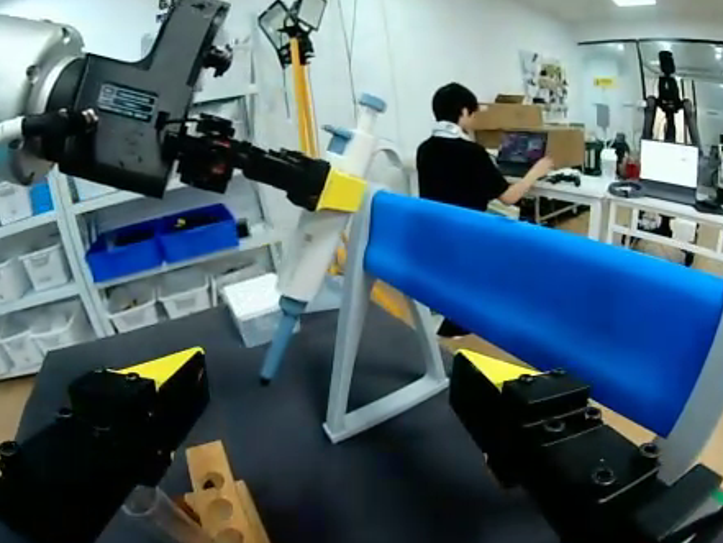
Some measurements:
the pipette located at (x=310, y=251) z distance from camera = 22.6 cm
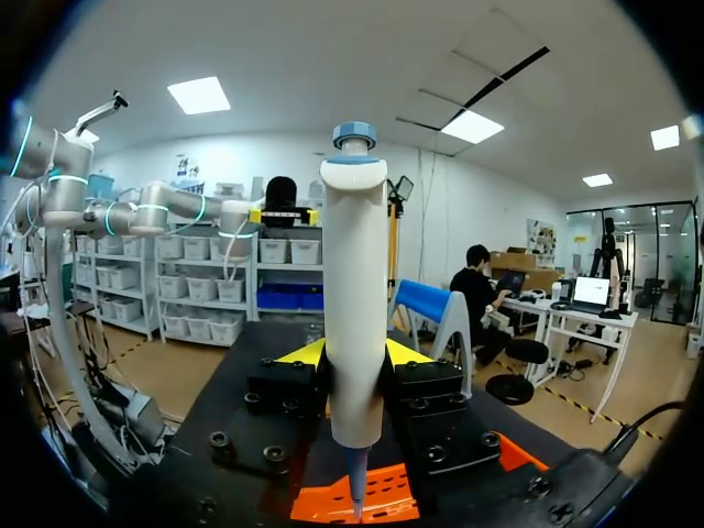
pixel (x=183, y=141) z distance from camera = 226.6 cm
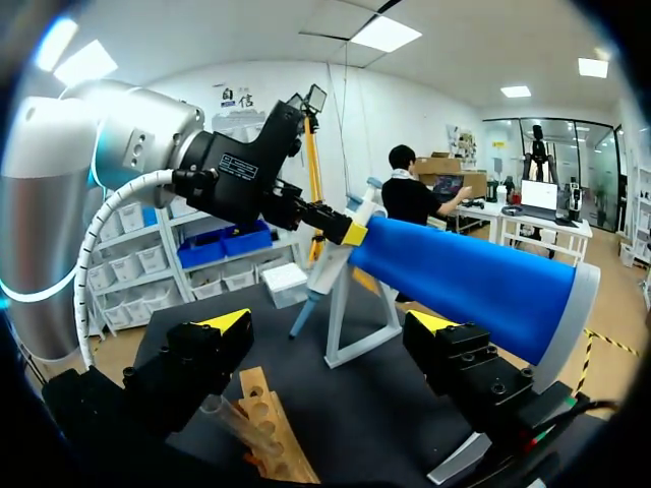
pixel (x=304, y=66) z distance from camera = 203.9 cm
